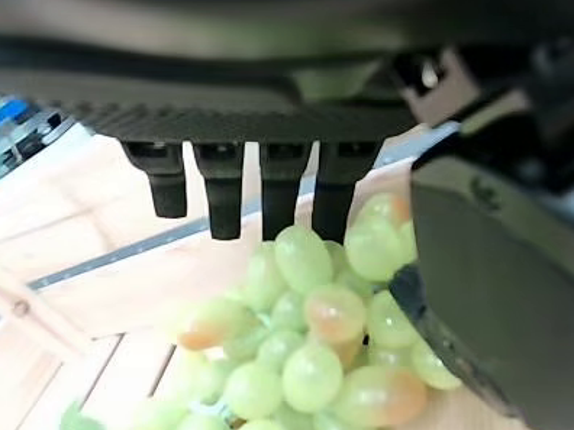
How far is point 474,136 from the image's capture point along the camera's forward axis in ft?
0.212

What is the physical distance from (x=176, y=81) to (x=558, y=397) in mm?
73

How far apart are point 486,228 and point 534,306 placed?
13 millimetres

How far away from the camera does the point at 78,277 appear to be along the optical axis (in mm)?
286

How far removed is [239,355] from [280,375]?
0.021 meters

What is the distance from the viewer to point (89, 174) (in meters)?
0.229

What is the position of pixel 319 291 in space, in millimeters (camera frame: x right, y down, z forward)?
(11, 25, 143)

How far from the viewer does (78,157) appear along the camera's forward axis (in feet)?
0.732

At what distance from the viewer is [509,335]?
0.236ft

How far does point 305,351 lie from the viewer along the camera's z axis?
0.453 feet

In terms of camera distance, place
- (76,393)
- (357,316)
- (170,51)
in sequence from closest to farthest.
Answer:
(170,51)
(357,316)
(76,393)

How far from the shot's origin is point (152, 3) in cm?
4.8

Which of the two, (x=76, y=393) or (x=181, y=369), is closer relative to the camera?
(x=181, y=369)

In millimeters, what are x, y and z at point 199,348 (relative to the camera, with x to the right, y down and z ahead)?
(-31, 48, 153)

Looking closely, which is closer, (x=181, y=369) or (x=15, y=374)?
(x=181, y=369)

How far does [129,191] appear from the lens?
0.756ft

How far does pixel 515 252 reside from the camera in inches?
2.50

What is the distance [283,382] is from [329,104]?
99mm

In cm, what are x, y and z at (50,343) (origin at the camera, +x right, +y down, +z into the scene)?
(-18.1, 9.7, 31.5)

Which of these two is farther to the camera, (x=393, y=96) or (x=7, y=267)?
(x=7, y=267)

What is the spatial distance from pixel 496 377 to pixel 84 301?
0.290 meters

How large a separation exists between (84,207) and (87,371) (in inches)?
5.28

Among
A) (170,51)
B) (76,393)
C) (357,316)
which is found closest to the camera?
(170,51)
